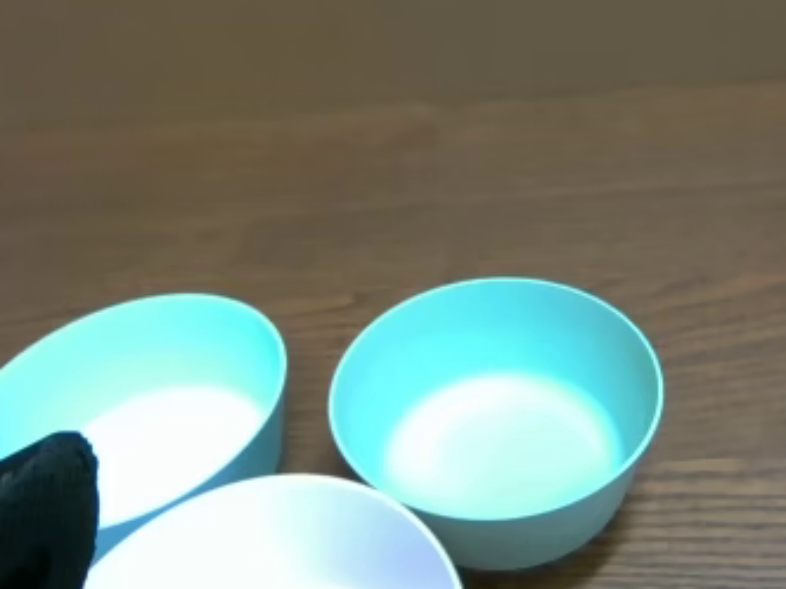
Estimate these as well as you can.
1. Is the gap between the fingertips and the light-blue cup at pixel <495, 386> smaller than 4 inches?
no
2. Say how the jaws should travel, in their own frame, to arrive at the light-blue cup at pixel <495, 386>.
right by 0.3 inches, then down by 5.7 inches, then forward by 7.6 inches
